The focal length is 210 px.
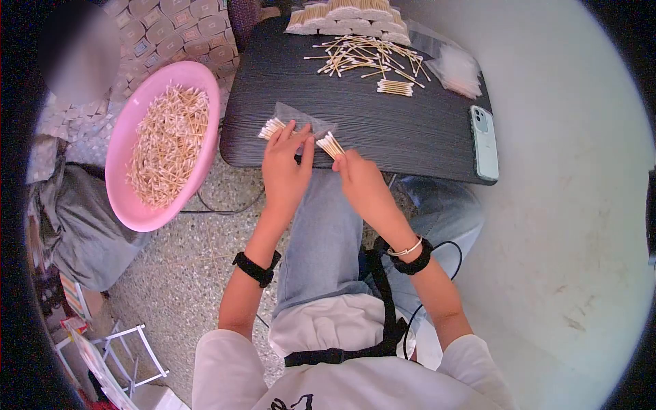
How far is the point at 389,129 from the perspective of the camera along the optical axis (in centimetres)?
33.7

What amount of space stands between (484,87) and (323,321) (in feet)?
2.109

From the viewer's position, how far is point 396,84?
1.102 ft

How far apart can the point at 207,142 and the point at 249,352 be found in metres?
0.311

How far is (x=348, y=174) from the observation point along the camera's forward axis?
0.274 m

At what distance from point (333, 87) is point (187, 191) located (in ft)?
0.999

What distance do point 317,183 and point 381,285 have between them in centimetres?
26.8

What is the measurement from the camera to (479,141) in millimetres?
357

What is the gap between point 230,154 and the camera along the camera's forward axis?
31.4 cm

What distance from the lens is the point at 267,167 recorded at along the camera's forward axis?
0.900 ft

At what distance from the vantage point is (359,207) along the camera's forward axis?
0.270m

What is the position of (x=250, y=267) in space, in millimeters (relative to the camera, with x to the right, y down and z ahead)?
(-140, 76, 287)

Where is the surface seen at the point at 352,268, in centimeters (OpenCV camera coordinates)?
(1.8, 10.6, 42.1)

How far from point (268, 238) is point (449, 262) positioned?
408 mm

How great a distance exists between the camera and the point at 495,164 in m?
0.367

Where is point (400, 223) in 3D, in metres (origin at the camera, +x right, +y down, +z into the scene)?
(0.074, 0.009, 0.268)

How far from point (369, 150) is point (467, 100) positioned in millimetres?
278

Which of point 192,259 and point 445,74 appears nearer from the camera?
point 445,74

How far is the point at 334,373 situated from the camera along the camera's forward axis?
228mm
